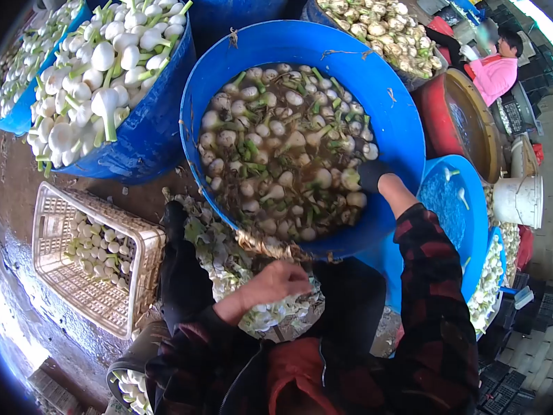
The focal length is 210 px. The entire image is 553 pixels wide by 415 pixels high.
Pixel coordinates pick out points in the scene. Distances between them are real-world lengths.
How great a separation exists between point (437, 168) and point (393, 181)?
32.3cm

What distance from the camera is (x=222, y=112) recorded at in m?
0.529

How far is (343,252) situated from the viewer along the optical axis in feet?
1.409

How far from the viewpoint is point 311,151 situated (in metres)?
0.589

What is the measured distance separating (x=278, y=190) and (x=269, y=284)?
0.945 feet

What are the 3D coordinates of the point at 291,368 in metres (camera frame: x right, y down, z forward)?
(0.014, 0.196, 0.204)

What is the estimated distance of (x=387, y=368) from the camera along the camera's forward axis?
177 mm

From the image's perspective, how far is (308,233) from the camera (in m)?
0.572

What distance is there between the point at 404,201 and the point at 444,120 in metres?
0.515

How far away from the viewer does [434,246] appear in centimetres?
28.4

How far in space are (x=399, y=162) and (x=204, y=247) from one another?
2.283 ft

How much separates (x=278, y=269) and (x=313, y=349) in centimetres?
15.2

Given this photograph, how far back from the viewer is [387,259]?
484mm

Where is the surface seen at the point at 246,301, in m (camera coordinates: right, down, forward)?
(-0.048, 0.148, 0.311)

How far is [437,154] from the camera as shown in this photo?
0.664m

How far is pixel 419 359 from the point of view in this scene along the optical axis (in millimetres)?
156

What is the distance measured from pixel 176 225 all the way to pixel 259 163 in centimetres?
38.0

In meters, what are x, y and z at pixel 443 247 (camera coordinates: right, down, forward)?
(0.281, 0.069, 0.274)
